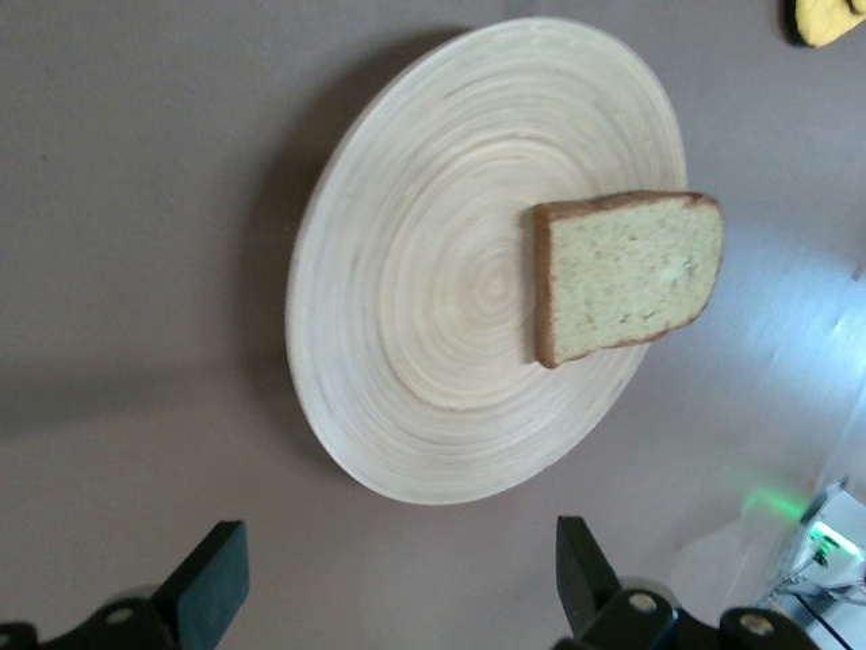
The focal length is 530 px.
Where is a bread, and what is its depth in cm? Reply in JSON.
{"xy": [627, 263], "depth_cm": 35.8}
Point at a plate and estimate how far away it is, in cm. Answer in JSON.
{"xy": [425, 393], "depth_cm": 34.1}
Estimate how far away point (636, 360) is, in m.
0.423
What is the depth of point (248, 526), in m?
0.318
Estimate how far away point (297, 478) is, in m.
0.327
